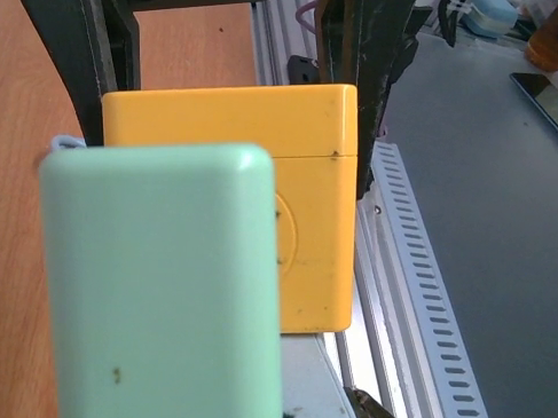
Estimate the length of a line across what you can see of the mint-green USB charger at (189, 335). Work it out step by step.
Physical span ≈ 3.1 cm
Opposite edges: (54, 341), (278, 332)
Span in pixels = sqrt((278 - 54)^2 + (341 - 332)^2) = 224 px
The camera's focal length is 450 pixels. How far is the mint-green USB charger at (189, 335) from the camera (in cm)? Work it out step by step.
Distance from the camera = focal length * physical span / span in pixels = 450 * 3.1 / 224 = 6.2 cm
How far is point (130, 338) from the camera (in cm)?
6.0
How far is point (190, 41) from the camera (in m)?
0.514
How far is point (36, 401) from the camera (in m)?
0.265
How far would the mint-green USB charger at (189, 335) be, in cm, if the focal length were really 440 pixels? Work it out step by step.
Distance from the camera = focal length * physical span / span in pixels = 440 * 3.1 / 224 = 6.1 cm
